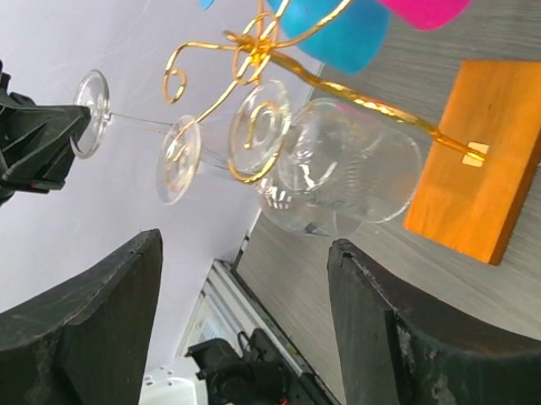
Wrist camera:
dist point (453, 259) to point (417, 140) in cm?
The distance of point (453, 259) from point (417, 140) is about 16.1 cm.
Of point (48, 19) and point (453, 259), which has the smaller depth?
Of point (48, 19) and point (453, 259), nearest the camera position is point (453, 259).
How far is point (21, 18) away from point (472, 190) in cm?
The actual distance between point (21, 18) and point (472, 190) is close to 63.8 cm.
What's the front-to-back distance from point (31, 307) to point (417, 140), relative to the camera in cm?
Measured from the camera, point (417, 140) sits behind point (31, 307) by 53.3 cm.
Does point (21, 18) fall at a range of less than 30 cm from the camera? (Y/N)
N
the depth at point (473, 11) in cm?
Relative to the camera, point (473, 11) sits at a depth of 59.0 cm.
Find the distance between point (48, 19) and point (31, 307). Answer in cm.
The direct distance between point (48, 19) and point (31, 307) works out to 71.2 cm.
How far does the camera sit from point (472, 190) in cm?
In this image, the depth of point (472, 190) is roughly 52.3 cm.
